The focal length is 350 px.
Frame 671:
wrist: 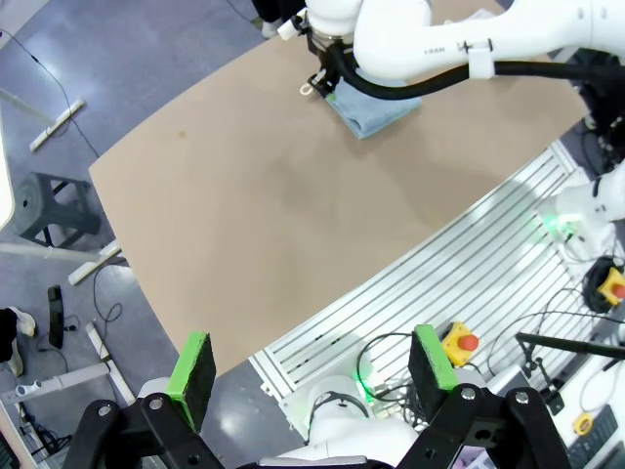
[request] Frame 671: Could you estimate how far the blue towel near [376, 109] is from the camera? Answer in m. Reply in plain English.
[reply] Looks like 0.70 meters.
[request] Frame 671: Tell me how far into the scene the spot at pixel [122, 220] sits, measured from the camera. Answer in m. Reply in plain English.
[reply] About 0.74 meters.
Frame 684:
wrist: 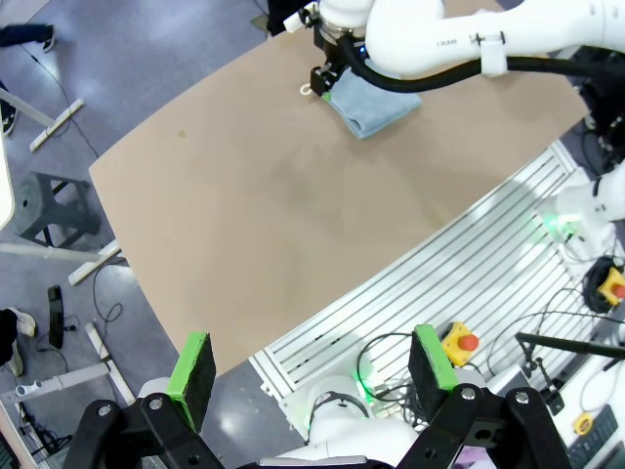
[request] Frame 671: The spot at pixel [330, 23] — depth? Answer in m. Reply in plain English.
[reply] Depth: 0.43 meters.
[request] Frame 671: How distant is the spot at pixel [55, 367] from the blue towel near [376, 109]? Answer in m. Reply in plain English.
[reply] Somewhere around 2.12 meters.
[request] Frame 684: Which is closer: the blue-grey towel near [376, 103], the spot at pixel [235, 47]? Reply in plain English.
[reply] The blue-grey towel near [376, 103] is the nearer one.
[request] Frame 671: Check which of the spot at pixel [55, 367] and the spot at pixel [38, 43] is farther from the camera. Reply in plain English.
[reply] The more distant is the spot at pixel [38, 43].
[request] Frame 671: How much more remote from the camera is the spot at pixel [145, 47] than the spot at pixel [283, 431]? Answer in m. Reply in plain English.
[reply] 0.26 meters.
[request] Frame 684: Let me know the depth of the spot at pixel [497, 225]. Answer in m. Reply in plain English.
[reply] Roughly 0.82 meters from the viewpoint.
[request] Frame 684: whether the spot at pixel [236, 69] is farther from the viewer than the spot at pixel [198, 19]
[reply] no
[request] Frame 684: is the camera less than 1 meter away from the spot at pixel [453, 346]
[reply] yes
